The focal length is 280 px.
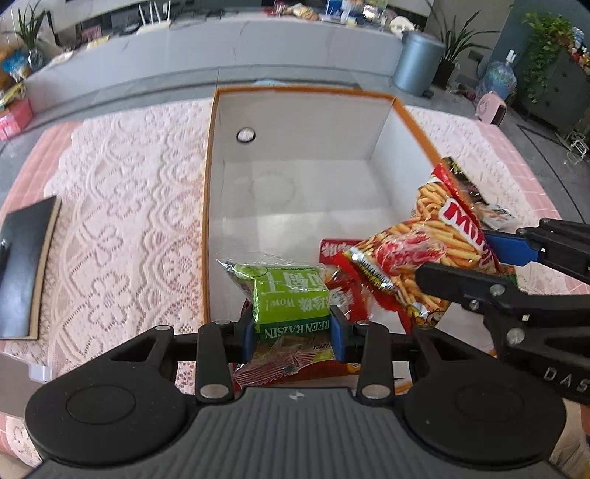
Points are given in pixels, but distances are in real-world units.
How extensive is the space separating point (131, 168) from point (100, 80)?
154.2 cm

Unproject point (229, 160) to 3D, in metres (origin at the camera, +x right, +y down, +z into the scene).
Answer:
(-0.088, -0.112, 0.343)

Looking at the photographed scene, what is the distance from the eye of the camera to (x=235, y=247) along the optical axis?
29.2 centimetres

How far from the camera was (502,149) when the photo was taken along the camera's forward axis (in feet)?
1.679

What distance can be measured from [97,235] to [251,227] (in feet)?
0.651

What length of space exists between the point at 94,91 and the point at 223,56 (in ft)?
2.853

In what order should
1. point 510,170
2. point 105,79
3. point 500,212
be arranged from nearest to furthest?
point 500,212 < point 510,170 < point 105,79

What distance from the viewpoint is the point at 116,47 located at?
99.7 cm

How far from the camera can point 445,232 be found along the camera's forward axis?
5.21 inches

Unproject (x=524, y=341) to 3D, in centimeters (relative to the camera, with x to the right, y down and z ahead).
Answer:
(8.5, 3.5, 7.2)

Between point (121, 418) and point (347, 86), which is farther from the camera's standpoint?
point (347, 86)

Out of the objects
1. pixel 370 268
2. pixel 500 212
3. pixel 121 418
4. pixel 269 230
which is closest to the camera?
pixel 121 418

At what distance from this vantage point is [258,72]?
1.333 m

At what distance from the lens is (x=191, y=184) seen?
1.087ft

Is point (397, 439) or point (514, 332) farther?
point (514, 332)

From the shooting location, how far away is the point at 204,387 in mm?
60

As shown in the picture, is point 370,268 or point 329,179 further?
point 329,179

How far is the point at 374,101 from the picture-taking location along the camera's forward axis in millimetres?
291

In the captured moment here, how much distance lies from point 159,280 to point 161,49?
156.0cm

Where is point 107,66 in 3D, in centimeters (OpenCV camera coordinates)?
(-111.6, -106.0, 107.7)

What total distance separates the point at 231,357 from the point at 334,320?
52 mm

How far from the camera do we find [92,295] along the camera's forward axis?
24.0 cm

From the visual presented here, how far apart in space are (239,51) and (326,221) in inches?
58.19
